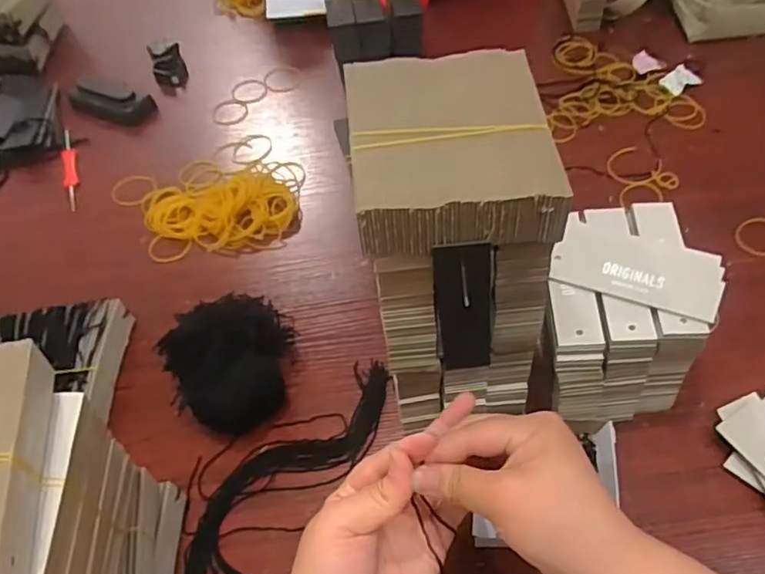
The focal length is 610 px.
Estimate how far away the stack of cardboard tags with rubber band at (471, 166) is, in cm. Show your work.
Opposite edges: (350, 174), (567, 175)
Actual size across the line of sight ~ 12.1 cm
Apparent size = sqrt((567 - 350)**2 + (175 - 174)**2) = 217 px
Distance = focal length * actual size / apparent size = 610 * 12.1 / 217 = 34.0 cm
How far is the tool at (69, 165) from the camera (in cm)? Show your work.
Opposite edges: (66, 129), (73, 211)
Actual size across the line of sight ~ 9.3 cm
Apparent size = sqrt((73 - 66)**2 + (211 - 129)**2) = 82 px
Distance = focal length * actual size / apparent size = 610 * 9.3 / 82 = 69.2 cm
